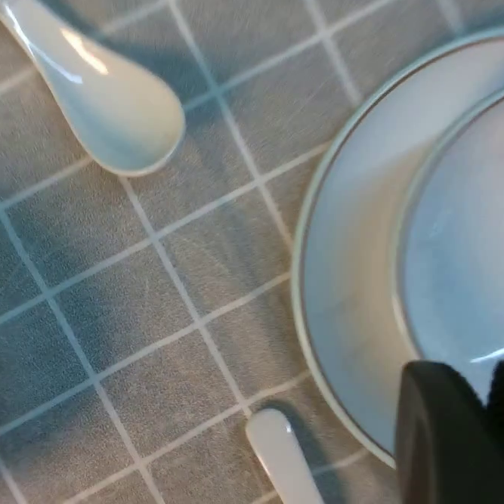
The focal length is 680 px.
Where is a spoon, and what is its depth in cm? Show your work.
Pixel: (271, 437)
Edge pixels: (264, 469), (301, 452)
Apparent size = √((301 − 264)² + (469 − 452)²) = 41 px
Real size ≈ 1.7 cm
Distance = focal length × real size ÷ apparent size = 680 × 1.7 ÷ 41 = 28.2 cm
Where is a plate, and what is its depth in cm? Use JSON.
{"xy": [358, 350], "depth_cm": 27.2}
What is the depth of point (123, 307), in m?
0.277
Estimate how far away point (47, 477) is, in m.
0.280
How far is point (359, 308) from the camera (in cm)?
27.1
